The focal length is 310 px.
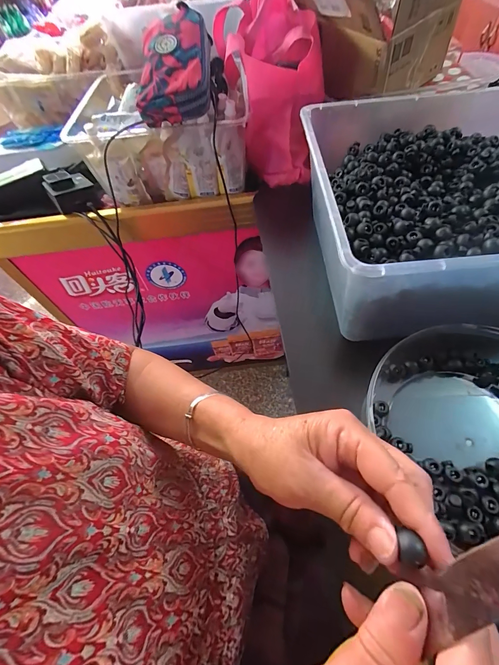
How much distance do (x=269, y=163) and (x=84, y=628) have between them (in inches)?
24.30

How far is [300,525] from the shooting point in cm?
43.4

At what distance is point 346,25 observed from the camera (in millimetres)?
427

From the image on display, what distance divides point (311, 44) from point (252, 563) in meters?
0.670

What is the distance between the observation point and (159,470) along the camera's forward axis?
0.977 feet

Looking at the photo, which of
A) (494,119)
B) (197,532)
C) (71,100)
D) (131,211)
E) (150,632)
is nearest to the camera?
(150,632)

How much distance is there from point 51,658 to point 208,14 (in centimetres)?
76.2

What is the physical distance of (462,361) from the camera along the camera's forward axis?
0.312m

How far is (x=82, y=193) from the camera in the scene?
56.9 centimetres

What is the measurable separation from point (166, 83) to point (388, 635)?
1.978ft

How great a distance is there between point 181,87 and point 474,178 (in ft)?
1.340

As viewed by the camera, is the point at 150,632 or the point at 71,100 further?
the point at 71,100

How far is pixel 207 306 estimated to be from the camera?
0.823m

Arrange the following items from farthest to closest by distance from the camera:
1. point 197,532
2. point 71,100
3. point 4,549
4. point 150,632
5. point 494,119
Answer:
point 71,100
point 494,119
point 197,532
point 150,632
point 4,549

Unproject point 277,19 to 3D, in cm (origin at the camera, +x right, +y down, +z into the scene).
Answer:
(4.9, -52.1, 49.4)

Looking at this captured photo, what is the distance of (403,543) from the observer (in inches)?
5.90

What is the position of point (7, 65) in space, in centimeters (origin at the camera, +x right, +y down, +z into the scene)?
(-50.0, -55.6, 64.6)

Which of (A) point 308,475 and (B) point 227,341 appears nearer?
(A) point 308,475

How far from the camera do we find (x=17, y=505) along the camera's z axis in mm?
177

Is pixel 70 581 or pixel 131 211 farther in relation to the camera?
pixel 131 211

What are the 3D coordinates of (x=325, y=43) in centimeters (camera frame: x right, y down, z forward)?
(12.8, -48.3, 49.4)

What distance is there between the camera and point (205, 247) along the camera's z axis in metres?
0.655

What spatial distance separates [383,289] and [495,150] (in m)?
0.257
